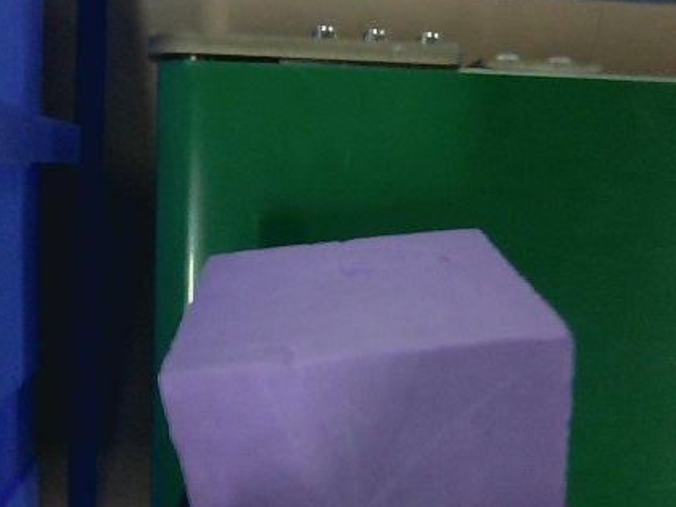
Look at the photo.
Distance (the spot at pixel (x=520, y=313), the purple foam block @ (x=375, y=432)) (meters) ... 0.031
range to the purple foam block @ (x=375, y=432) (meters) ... 0.120
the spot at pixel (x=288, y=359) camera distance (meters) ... 0.116
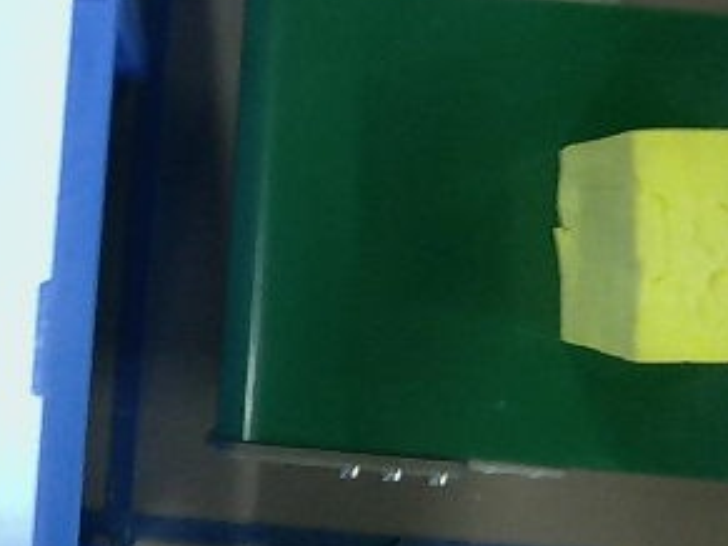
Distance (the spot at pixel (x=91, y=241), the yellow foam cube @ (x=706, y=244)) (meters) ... 0.163
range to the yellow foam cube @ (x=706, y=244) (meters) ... 0.324
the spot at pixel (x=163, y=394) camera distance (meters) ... 0.432
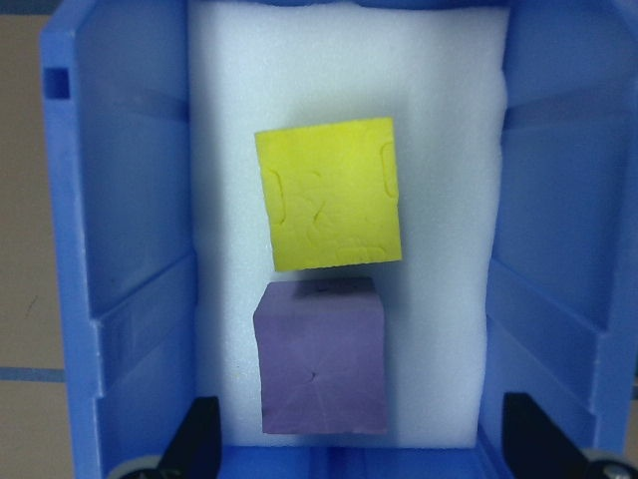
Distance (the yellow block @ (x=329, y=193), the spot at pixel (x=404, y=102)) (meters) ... 0.086
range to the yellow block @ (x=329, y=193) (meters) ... 0.201
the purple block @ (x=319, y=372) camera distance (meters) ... 0.215
